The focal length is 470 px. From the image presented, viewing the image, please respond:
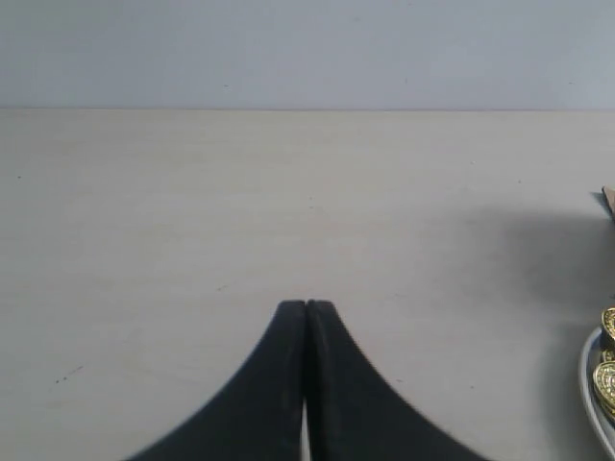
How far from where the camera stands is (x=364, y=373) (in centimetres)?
8.3

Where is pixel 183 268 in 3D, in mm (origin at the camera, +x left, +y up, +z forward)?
(100, -49, 387)

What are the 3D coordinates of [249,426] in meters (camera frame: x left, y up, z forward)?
(0.008, -0.030, 0.065)

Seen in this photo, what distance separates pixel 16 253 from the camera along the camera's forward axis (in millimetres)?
394

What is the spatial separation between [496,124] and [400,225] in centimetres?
29.7

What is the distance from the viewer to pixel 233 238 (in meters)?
0.421

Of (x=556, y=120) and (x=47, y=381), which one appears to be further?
(x=556, y=120)

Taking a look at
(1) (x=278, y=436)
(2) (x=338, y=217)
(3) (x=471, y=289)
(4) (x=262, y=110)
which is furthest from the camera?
(4) (x=262, y=110)

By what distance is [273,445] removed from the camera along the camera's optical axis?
6.1 cm

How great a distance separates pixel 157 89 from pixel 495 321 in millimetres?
487

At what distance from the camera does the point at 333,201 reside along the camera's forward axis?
0.478m

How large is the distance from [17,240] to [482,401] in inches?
15.10

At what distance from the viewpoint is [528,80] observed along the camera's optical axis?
2.214 ft

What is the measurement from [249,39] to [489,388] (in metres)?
0.471

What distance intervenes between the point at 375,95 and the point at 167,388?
48.9 centimetres

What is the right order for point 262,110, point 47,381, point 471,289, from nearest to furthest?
point 47,381 → point 471,289 → point 262,110

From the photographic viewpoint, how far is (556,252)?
0.429m

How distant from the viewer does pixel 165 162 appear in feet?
1.718

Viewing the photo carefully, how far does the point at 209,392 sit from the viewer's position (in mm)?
297

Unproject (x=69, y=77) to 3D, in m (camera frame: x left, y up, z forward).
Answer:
(0.294, 0.164, 0.595)

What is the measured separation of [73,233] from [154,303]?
0.119 metres

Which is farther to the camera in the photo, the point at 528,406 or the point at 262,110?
the point at 262,110
